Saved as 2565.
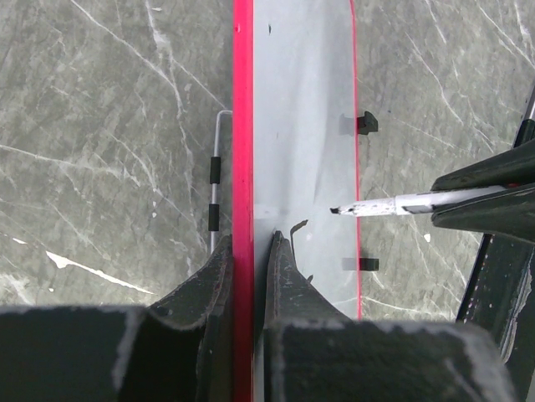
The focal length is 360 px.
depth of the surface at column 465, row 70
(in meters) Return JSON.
{"answer_m": 0.449}
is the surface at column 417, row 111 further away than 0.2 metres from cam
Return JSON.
{"answer": true}
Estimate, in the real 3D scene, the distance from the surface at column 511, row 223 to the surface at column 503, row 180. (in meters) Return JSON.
{"answer_m": 0.019}
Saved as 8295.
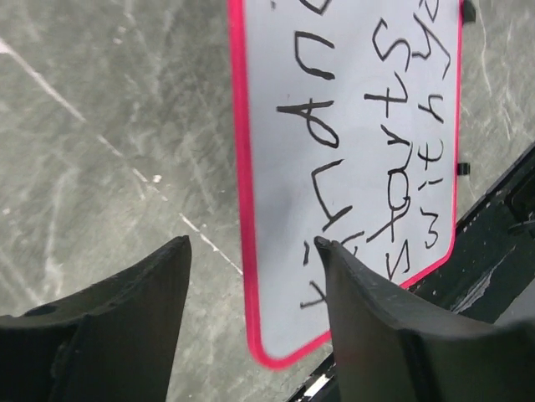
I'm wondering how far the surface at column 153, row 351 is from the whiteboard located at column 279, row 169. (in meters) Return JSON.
{"answer_m": 0.107}
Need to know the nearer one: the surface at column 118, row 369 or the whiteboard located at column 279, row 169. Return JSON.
{"answer": "surface at column 118, row 369"}
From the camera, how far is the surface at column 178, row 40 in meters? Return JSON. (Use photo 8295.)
{"answer_m": 0.320}
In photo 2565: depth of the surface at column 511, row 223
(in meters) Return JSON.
{"answer_m": 0.155}
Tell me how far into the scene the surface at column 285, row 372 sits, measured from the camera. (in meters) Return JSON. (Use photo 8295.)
{"answer_m": 0.376}
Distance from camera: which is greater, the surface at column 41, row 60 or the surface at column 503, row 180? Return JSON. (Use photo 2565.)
{"answer": "surface at column 41, row 60"}
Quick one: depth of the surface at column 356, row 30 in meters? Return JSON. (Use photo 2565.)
{"answer_m": 0.417}
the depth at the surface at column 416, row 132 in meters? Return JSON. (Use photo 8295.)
{"answer_m": 0.290}
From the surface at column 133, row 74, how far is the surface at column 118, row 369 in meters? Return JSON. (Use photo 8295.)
{"answer_m": 0.290}
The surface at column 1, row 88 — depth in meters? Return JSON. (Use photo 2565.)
{"answer_m": 0.326}
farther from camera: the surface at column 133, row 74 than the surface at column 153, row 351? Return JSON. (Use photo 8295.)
{"answer": true}
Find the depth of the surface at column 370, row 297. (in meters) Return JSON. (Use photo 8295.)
{"answer_m": 0.086}
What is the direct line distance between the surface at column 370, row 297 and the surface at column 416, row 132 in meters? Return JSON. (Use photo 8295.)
{"answer_m": 0.238}
